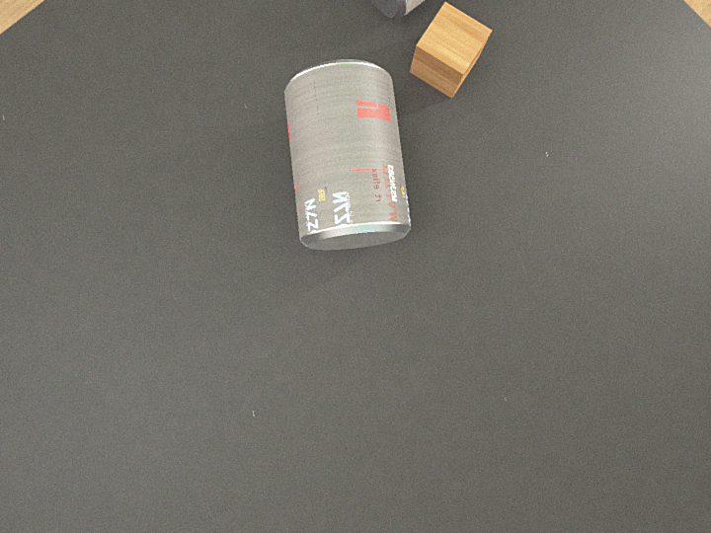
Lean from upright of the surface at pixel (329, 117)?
Approx. 76°
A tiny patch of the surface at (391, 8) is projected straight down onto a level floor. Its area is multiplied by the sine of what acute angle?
Approx. 0°
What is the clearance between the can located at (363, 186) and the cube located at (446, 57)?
Approx. 1.3 inches
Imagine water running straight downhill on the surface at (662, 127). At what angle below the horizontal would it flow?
Approx. 0°
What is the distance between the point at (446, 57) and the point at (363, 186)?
Approx. 4.8 inches
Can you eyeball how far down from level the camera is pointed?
Approx. 84°
